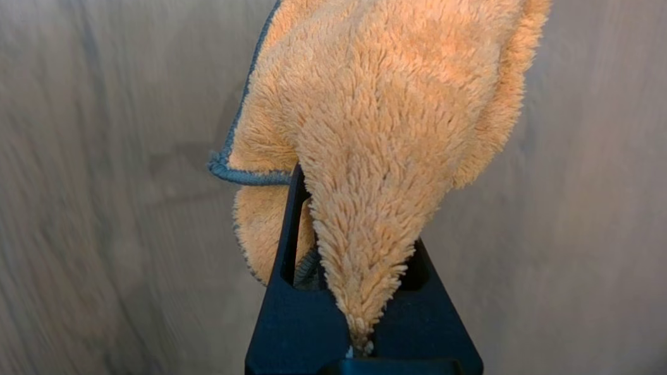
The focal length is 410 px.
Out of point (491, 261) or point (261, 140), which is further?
point (491, 261)

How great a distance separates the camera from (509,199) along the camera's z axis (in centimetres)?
42.0

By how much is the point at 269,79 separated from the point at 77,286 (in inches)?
15.12

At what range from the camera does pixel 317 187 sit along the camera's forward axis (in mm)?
86

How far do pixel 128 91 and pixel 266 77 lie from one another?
0.904 feet

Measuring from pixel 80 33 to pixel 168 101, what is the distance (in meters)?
0.09

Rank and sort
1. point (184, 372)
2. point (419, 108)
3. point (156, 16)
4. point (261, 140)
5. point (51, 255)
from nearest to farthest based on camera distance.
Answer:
point (419, 108), point (261, 140), point (156, 16), point (51, 255), point (184, 372)

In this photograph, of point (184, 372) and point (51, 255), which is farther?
point (184, 372)

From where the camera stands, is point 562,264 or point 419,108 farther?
point 562,264

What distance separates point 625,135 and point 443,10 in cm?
43.3

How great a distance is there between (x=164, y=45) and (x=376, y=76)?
0.994 ft

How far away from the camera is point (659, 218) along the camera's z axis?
1.532ft

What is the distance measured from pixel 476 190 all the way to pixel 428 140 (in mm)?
350

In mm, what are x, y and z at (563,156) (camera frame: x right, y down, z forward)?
(231, -32, 415)

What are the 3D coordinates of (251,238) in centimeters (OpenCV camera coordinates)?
(-2.7, 1.7, 13.2)

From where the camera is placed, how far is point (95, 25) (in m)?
0.31

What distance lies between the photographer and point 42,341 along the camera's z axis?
398 millimetres

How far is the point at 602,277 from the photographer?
479mm

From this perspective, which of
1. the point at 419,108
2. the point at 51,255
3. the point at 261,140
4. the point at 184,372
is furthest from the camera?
the point at 184,372

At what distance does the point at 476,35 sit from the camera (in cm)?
8.6

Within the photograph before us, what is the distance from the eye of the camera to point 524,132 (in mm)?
398

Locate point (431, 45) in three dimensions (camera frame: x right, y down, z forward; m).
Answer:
(0.020, -0.030, 0.084)

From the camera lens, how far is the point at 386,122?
80 millimetres
